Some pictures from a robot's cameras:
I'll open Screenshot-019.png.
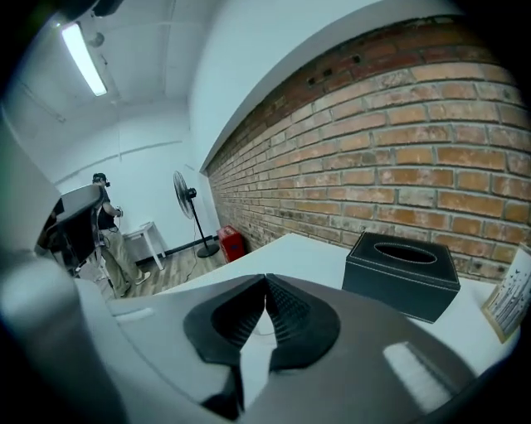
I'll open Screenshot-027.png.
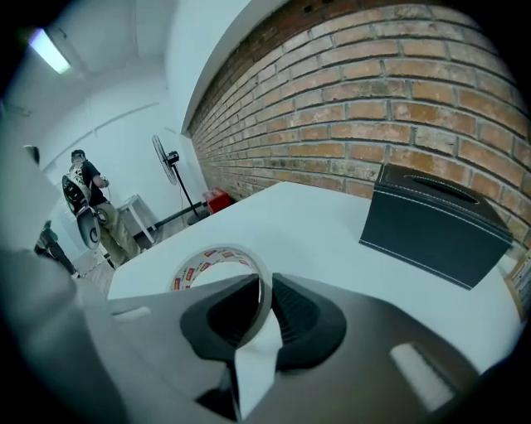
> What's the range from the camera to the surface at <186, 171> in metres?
2.27
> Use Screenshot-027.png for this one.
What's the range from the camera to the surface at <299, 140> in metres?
0.47
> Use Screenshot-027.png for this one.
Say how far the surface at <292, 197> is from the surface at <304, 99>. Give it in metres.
0.37
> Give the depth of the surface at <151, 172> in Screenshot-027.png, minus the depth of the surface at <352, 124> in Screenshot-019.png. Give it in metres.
1.53
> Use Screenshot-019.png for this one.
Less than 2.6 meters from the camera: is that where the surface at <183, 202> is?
yes
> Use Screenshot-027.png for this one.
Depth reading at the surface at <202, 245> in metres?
0.24
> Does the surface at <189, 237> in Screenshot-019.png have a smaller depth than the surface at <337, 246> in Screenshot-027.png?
no
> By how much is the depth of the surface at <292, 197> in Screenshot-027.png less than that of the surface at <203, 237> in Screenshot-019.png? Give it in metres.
1.86
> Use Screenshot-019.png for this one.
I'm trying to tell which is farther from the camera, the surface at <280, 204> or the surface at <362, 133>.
surface at <280, 204>
